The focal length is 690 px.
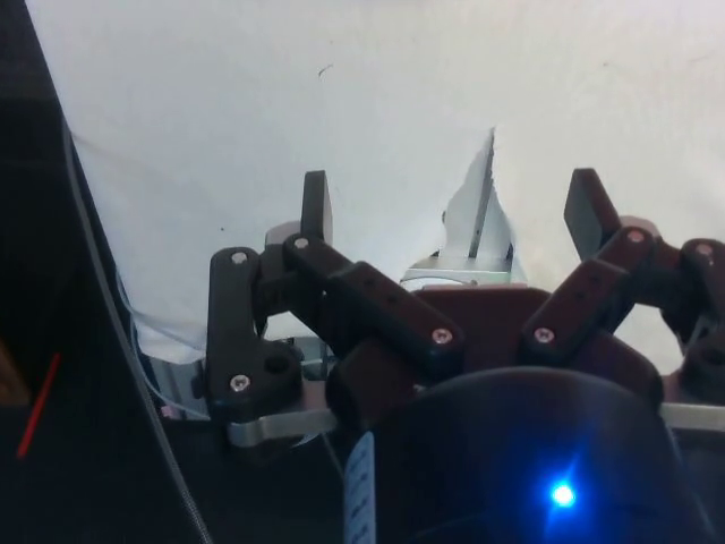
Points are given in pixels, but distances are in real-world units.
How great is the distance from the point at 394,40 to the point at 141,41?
0.662 feet

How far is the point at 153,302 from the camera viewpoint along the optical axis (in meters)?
0.79

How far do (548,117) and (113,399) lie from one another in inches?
29.50

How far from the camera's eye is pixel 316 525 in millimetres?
949

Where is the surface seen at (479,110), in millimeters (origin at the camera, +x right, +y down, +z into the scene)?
(99, -148, 590)

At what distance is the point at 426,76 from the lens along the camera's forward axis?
567mm

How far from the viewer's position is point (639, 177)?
25.08 inches

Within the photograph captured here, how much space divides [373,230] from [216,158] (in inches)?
6.58

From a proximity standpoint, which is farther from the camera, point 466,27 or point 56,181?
point 56,181

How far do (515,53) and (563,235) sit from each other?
210 mm

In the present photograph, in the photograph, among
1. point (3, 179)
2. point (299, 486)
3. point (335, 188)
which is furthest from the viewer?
point (3, 179)

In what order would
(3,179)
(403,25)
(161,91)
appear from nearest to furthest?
(403,25), (161,91), (3,179)

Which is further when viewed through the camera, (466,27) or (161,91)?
(161,91)

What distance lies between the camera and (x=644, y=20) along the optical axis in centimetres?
52.8

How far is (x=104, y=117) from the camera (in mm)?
606

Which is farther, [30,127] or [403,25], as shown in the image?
[30,127]

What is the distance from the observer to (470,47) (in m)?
0.55

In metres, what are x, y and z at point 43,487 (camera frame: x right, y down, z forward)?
(-0.431, 0.274, 0.934)

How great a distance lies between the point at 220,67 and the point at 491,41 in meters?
0.22

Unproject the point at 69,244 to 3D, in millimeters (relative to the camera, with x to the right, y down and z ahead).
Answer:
(-504, -68, 1188)

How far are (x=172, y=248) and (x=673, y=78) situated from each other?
49.7cm

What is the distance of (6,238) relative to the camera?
1.18 metres

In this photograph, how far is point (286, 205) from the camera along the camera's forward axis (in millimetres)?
676
